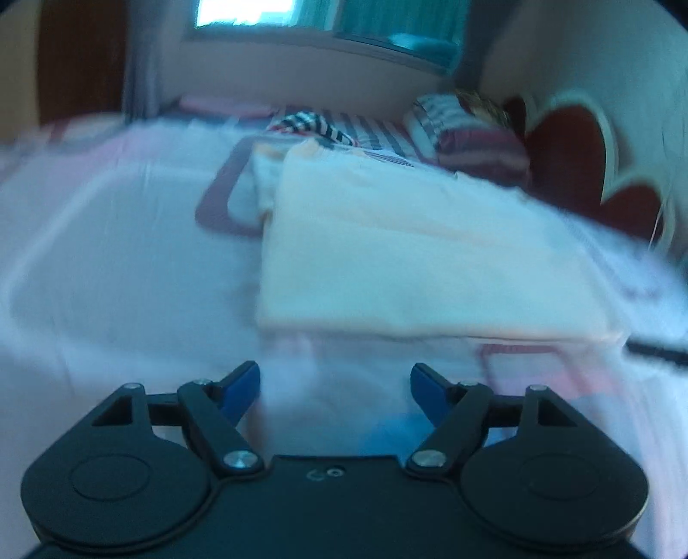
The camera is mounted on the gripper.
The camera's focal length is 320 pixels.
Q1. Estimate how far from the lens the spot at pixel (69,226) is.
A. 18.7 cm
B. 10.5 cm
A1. A

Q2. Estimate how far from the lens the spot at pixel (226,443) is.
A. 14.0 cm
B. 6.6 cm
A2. B

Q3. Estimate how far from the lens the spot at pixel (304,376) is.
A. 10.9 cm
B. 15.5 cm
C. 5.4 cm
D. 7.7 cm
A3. B

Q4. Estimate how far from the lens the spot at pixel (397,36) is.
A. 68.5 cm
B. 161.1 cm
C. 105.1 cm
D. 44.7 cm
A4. B

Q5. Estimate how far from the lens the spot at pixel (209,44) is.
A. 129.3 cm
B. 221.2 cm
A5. A

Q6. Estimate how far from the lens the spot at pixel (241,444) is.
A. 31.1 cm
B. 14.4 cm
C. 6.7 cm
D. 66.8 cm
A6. C

